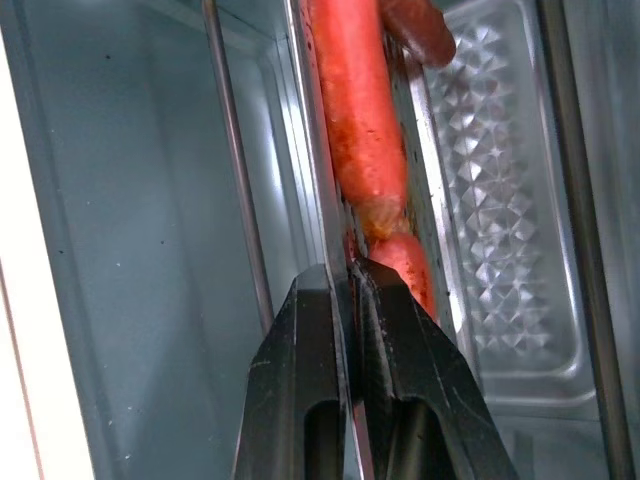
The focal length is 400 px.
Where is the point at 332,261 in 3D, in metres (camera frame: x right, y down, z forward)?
(0.004, 0.005, 0.089)

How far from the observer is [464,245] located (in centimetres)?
24.9

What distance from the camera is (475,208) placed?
0.245m

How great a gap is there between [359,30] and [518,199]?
6.93 inches

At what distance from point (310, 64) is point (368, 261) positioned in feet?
0.175

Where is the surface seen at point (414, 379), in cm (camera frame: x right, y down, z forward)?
(1.5, 2.2, 6.1)

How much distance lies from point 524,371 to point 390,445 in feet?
0.746

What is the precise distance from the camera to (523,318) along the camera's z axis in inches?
9.65

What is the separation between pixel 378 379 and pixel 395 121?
0.242 ft

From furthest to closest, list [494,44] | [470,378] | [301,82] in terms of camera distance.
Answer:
[494,44]
[301,82]
[470,378]

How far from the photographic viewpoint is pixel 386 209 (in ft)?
0.356

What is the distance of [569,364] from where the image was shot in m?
0.235

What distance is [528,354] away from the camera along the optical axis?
0.246 m

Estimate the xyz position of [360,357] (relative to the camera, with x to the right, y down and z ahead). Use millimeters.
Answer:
(9, 24, 80)

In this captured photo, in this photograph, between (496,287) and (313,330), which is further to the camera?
(496,287)

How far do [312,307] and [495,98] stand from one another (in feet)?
0.732

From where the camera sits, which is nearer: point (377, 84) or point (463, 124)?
point (377, 84)

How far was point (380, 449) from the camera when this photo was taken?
0.065m

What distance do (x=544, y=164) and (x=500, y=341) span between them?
0.113m

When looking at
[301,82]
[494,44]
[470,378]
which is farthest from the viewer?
[494,44]

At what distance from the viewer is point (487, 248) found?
0.807ft

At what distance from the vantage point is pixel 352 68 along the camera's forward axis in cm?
10.6

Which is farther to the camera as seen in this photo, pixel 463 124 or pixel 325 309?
pixel 463 124
